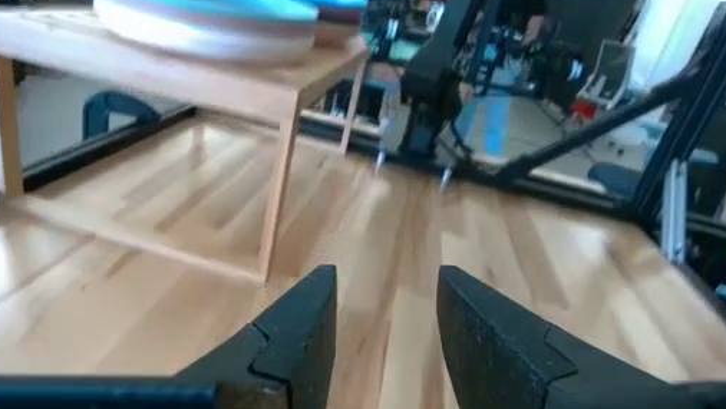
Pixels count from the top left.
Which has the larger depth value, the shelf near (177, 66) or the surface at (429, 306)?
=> That would be the surface at (429, 306).
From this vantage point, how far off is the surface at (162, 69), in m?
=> Depth: 0.331m.
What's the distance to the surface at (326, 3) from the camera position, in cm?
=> It's about 52.1cm away.
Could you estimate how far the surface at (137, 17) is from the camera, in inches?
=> 12.7in from the camera.
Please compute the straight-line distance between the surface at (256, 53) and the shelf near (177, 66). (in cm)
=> Just about 5.9cm.
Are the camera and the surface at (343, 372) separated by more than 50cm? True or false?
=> false
